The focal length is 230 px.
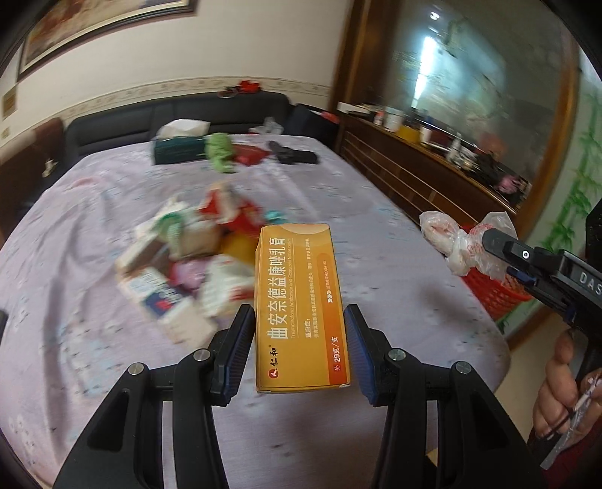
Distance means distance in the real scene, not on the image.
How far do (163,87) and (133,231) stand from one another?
1.673m

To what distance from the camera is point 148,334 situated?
0.180 m

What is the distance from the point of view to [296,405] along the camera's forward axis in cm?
16.0

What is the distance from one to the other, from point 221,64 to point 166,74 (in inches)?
16.77

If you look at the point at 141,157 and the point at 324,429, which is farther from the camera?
the point at 141,157

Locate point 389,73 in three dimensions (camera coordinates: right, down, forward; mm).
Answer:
(531, -1046, 989)

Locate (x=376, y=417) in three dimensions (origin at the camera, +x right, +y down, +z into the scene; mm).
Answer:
(66, 144, 154)

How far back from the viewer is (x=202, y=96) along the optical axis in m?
1.238

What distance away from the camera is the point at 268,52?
125.8 cm

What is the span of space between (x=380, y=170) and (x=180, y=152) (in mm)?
849

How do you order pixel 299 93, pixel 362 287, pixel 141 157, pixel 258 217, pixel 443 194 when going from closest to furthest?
pixel 258 217, pixel 362 287, pixel 141 157, pixel 443 194, pixel 299 93

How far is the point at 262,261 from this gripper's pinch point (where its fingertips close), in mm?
36

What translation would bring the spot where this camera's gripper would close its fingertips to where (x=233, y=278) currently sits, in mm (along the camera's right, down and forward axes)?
(-54, -11, 55)

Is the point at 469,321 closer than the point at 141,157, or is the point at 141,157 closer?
the point at 469,321

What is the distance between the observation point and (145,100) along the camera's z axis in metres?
1.146

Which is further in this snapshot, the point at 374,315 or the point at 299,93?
the point at 299,93

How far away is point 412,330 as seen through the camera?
0.772 ft

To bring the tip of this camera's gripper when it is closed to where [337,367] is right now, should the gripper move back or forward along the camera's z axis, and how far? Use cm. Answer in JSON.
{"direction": "back", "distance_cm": 2.9}

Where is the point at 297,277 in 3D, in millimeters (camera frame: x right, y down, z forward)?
(-1, 15, 130)

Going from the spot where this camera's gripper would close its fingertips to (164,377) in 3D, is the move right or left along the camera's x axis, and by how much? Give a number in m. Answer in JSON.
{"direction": "left", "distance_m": 0.049}

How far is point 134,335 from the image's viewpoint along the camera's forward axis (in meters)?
0.174

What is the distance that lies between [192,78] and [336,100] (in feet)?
3.592

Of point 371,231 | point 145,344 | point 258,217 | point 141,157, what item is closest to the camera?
point 145,344

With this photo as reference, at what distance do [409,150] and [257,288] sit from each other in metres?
0.920

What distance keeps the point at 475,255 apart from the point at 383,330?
13.8 centimetres

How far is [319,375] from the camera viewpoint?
97 millimetres

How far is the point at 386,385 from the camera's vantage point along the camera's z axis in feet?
0.212
